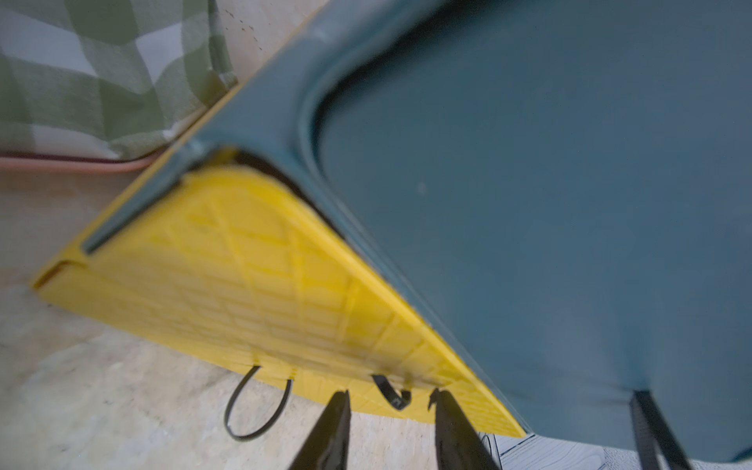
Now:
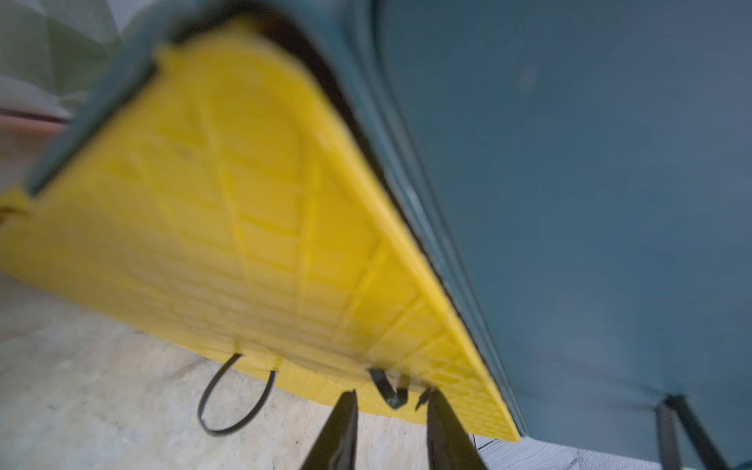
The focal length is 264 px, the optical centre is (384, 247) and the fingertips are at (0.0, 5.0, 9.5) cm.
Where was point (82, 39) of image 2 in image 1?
[124, 92]
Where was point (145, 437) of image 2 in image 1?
[181, 431]
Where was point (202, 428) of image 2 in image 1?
[229, 434]
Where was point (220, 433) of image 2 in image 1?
[245, 438]
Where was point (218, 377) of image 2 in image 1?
[241, 387]
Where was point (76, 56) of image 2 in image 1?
[121, 107]
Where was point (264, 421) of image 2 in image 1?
[285, 420]
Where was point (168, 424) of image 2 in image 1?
[200, 420]
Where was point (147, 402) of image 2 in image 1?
[182, 400]
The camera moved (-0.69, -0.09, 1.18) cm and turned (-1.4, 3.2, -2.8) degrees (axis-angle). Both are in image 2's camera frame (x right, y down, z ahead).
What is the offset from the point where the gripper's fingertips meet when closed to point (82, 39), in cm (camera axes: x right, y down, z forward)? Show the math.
In image 1: (124, 92)
Lens distortion: small, but non-square pixels can throw off triangulation
Estimated depth ≈ 10.1 cm
Right of the camera ≈ -11.6 cm
Down from the camera ≈ -7.5 cm
Offset = (right, down, depth) − fingertips = (-11.6, -7.5, 10.1) − (0.0, 5.0, 9.5) = (-11.6, -12.5, 0.6) cm
Between the fingers? no
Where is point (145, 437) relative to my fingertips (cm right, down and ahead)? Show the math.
In image 1: (181, 431)
Lens distortion: small
Corrected for the turn = (181, 431) rotated by (1.4, -3.2, 2.8) degrees = (151, 419)
Parallax in y = 419 − 437 = -18 px
Pixels from centre = 419 − 247 = 172 px
Depth = (focal length × move down − pixels from centre × move ahead) / parallax = (264 × (-0.09) − 172 × 1.18) / (-18) = (-23.76 − 202.96) / (-18) = -226.72 / (-18) = 12.6 cm
Right of the camera ≈ -11.6 cm
Down from the camera ≈ 8.5 cm
Offset = (right, down, depth) − fingertips = (-11.6, 8.5, 12.6) − (0.0, 5.0, 9.5) = (-11.6, 3.5, 3.1) cm
Between the fingers? no
